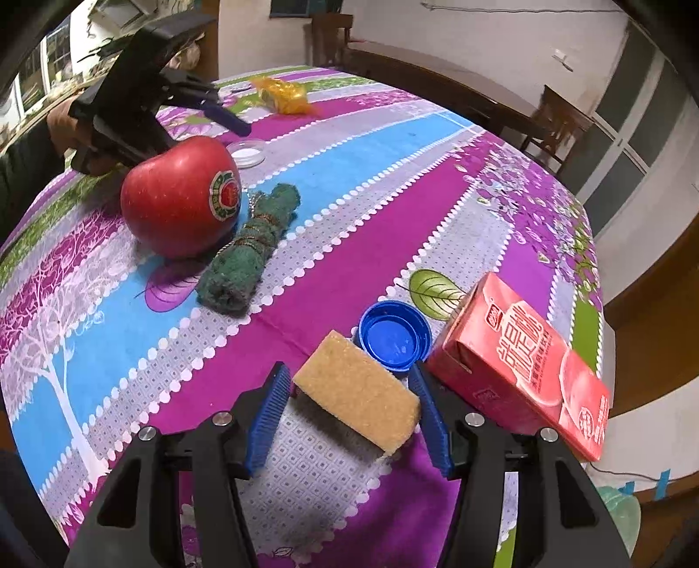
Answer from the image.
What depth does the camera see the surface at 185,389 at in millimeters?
111
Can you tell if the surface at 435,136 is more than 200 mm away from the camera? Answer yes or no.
Yes.
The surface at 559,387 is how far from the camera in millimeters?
102
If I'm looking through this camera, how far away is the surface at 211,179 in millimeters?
119
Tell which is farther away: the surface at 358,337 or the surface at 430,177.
surface at 430,177
